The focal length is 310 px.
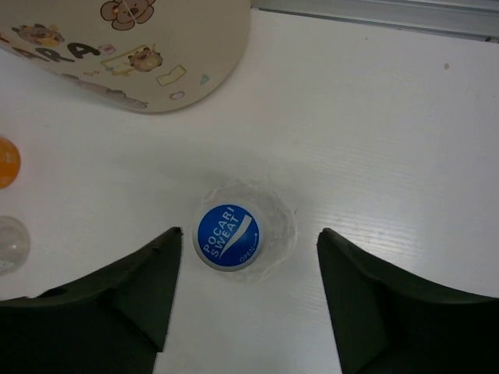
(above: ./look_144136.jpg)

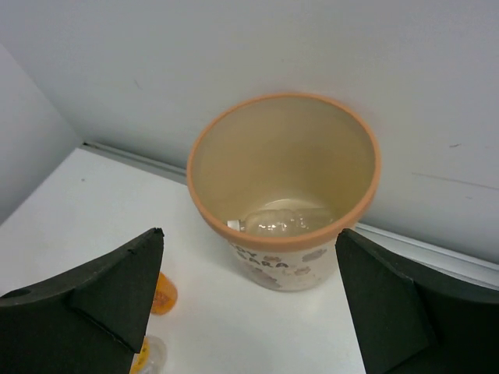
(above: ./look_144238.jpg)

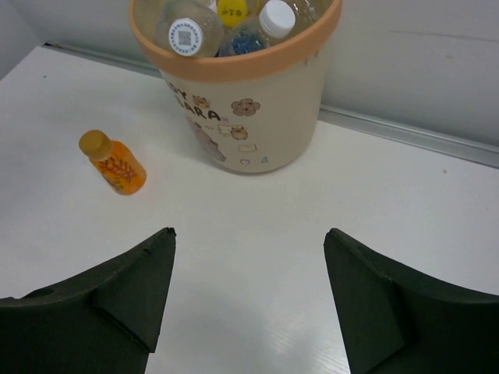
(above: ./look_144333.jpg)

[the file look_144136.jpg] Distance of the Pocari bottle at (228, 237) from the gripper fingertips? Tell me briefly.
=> 3.0 cm.
